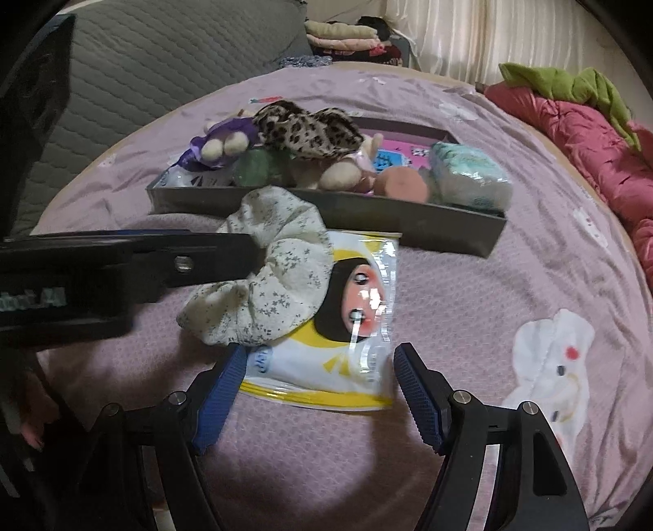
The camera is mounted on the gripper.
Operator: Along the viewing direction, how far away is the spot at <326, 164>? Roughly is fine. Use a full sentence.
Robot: The spot at <326, 164> appears at a camera distance of 15 cm.
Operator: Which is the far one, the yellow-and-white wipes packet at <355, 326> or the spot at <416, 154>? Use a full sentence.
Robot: Comparing how far the yellow-and-white wipes packet at <355, 326> and the spot at <416, 154> are from the camera, the farther is the spot at <416, 154>.
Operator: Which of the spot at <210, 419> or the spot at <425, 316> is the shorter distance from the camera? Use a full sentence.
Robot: Between the spot at <425, 316> and the spot at <210, 419>, the nearer to the camera turns out to be the spot at <210, 419>.
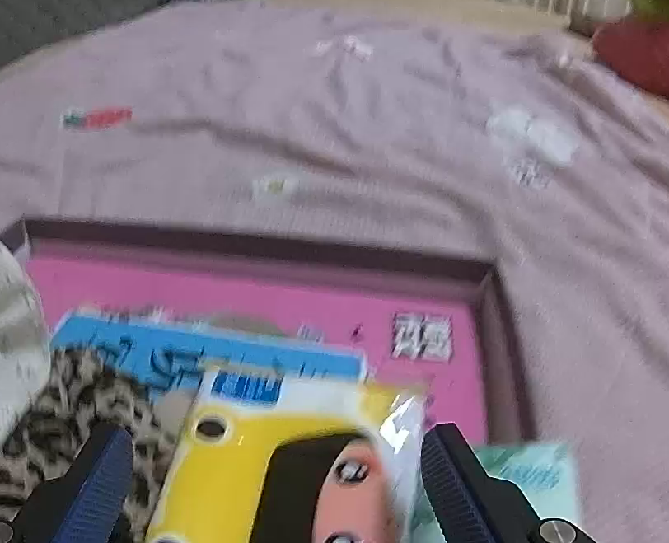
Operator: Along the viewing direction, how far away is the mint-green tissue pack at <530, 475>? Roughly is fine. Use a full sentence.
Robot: The mint-green tissue pack at <530, 475> appears at a camera distance of 13 cm.
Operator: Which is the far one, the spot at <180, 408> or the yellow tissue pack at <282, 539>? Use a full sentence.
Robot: Comparing how far the spot at <180, 408> and the yellow tissue pack at <282, 539> are from the camera, the farther is the spot at <180, 408>.
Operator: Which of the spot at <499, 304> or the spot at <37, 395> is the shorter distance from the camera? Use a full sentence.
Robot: Between the spot at <37, 395> and the spot at <499, 304>, the nearer to the camera turns out to be the spot at <37, 395>.
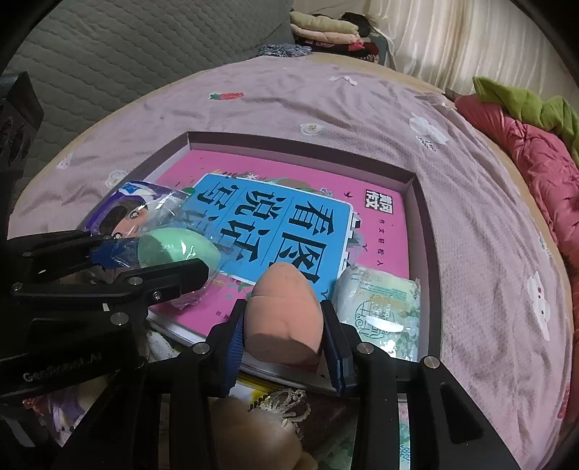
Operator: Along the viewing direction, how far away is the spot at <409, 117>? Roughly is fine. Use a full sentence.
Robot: The spot at <409, 117> appears at a camera distance of 36 cm.
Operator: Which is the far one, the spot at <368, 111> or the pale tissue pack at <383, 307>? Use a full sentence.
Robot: Comparing how far the spot at <368, 111> and the pale tissue pack at <383, 307> are from the camera, the farther is the spot at <368, 111>.
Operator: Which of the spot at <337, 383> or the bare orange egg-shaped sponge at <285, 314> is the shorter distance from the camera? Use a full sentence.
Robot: Between the bare orange egg-shaped sponge at <285, 314> and the spot at <337, 383>, the nearer to the camera turns out to be the spot at <337, 383>.
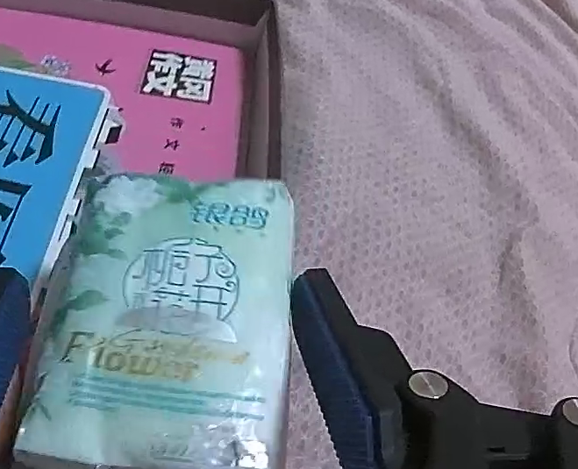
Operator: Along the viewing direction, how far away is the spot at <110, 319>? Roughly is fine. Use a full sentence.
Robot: The spot at <110, 319> appears at a camera distance of 10 cm.
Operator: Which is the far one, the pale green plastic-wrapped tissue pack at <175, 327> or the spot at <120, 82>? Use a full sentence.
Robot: Comparing how far the pale green plastic-wrapped tissue pack at <175, 327> and the spot at <120, 82> are from the camera, the farther is the spot at <120, 82>.
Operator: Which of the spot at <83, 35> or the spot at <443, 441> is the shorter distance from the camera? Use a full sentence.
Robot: Between the spot at <443, 441> and the spot at <83, 35>, the nearer to the camera turns out to be the spot at <443, 441>.
